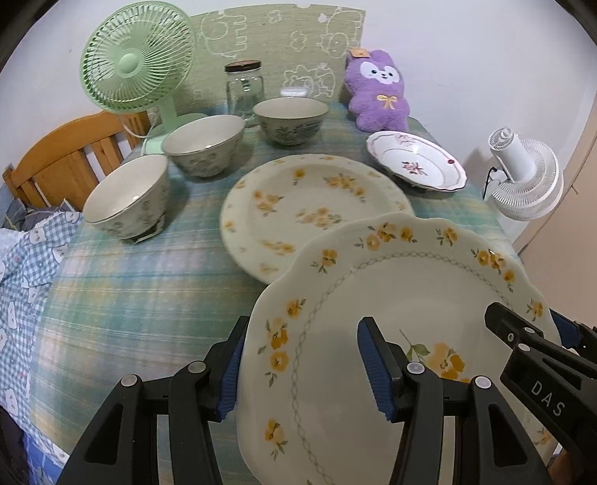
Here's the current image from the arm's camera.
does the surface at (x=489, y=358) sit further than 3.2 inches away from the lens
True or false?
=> true
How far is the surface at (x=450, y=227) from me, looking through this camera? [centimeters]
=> 14 centimeters
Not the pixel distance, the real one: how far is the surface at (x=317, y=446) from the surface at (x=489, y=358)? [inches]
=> 5 inches
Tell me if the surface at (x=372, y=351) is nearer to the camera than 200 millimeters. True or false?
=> true
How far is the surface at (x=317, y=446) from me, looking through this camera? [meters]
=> 0.08 meters
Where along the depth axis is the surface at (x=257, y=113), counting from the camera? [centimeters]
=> 33 centimeters
